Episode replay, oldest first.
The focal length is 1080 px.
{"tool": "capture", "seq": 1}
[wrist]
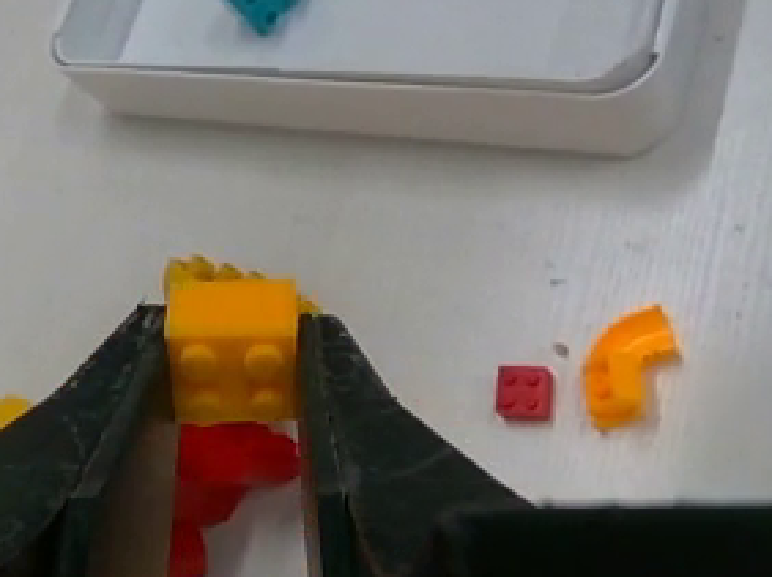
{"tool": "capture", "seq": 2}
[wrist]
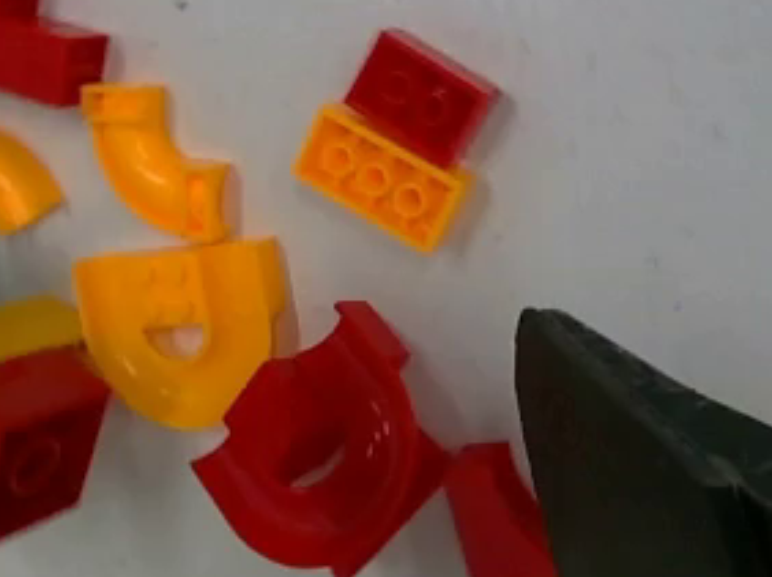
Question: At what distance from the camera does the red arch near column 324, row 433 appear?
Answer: Around 8.3 inches.

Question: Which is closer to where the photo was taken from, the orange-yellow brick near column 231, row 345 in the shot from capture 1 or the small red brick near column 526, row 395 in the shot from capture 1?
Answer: The orange-yellow brick.

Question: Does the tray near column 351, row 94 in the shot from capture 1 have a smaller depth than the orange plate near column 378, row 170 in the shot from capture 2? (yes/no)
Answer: No.

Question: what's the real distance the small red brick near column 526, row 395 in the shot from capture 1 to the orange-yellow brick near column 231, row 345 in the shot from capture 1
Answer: Around 9.5 inches.

